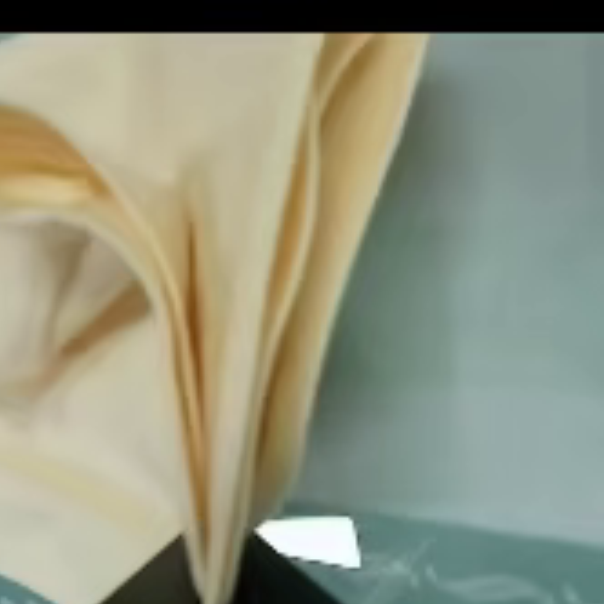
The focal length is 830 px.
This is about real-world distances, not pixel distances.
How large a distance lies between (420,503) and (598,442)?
0.167 ft

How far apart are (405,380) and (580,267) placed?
0.051 m

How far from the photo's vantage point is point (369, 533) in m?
0.235

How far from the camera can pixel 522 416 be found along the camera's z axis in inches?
7.78

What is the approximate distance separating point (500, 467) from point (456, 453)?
0.011 m

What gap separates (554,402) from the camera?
0.192 metres

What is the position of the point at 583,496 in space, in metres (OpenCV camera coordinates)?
(0.065, 0.045, 0.198)

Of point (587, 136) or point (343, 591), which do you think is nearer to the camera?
point (587, 136)

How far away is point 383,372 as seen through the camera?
0.211m

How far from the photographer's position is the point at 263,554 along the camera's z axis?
169 mm

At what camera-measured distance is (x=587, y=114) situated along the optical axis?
164mm

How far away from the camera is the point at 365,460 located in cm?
22.5

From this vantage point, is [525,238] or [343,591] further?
[343,591]

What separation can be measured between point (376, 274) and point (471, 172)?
3.3 centimetres

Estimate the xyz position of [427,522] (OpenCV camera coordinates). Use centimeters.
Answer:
(3.4, 5.9, 22.3)

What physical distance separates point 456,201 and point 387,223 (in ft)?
0.056

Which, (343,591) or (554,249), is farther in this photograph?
(343,591)

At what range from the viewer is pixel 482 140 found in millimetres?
176

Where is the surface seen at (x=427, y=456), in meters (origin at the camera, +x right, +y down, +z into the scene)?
(0.032, 0.039, 0.215)

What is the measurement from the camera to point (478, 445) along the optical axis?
0.677 ft
